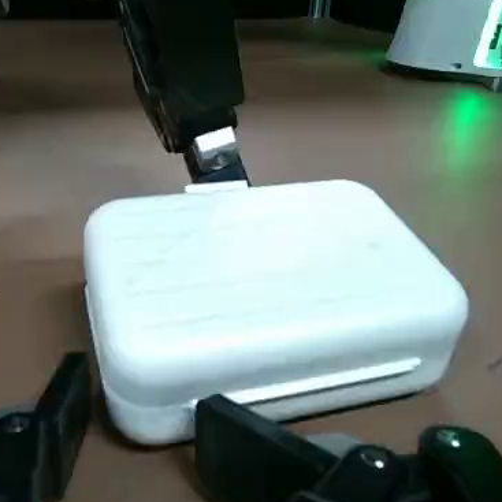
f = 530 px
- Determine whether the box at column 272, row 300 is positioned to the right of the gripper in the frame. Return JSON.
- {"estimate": true}
